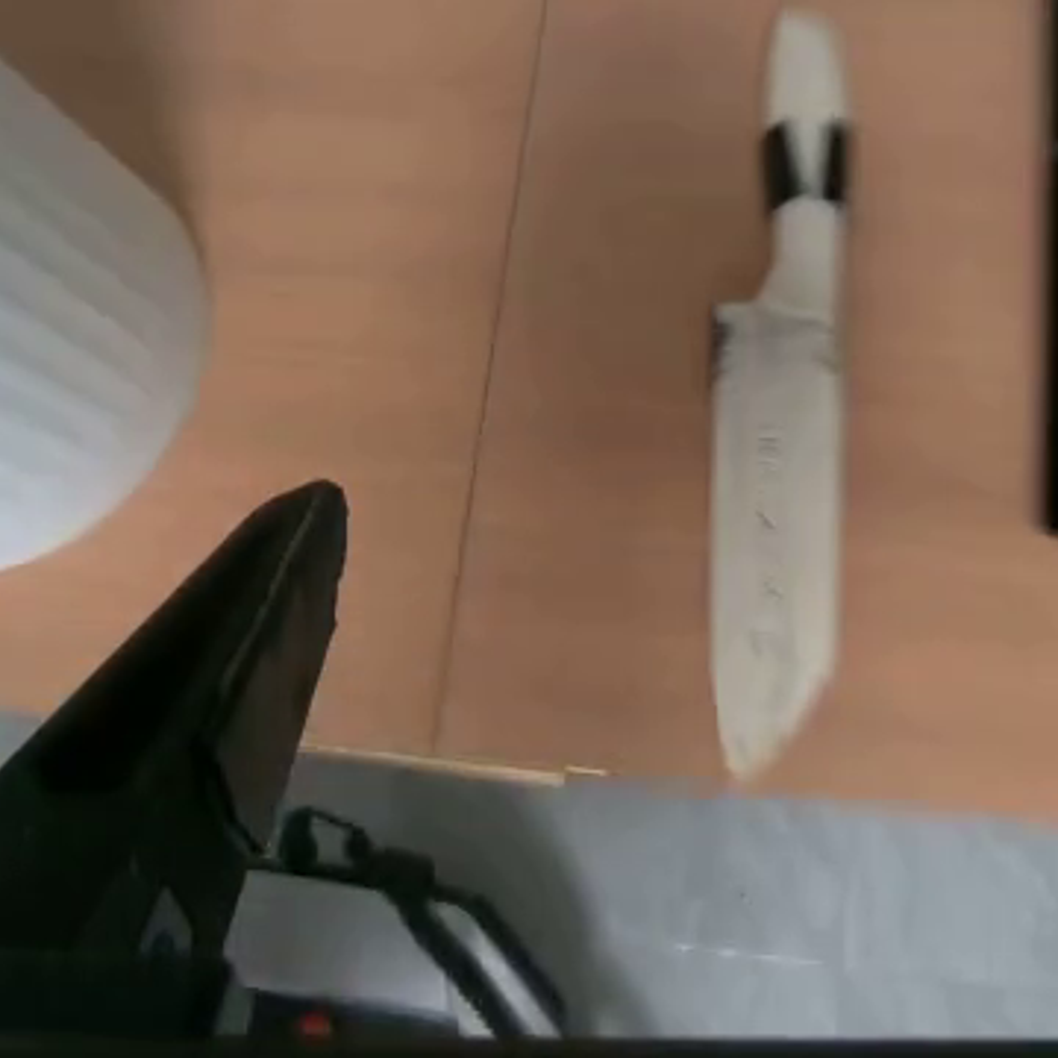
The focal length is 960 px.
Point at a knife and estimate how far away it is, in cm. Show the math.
Pixel: (777, 574)
Opposite edges: (712, 396), (841, 399)
Size in pixels = sqrt((841 - 712)^2 + (399 - 396)^2) = 129 px
True size ≈ 4.5 cm
Depth = focal length * true size / size in pixels = 960 * 4.5 / 129 = 33.5 cm
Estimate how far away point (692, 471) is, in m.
0.34
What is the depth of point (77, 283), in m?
0.28
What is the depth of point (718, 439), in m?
0.33
